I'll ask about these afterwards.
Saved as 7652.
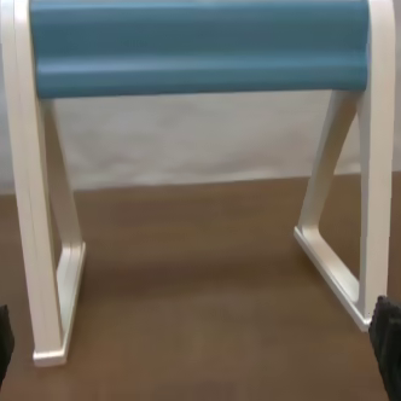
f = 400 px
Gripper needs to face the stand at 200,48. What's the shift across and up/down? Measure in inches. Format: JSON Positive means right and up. {"right_in": 0.0, "up_in": 0.9}
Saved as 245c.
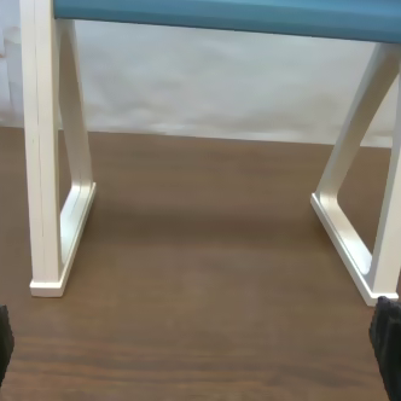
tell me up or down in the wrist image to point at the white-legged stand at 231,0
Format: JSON {"result": "up"}
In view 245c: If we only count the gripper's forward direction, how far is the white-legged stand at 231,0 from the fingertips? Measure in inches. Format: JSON {"result_in": 9.1}
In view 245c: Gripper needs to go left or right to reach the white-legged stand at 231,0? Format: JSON {"result": "right"}
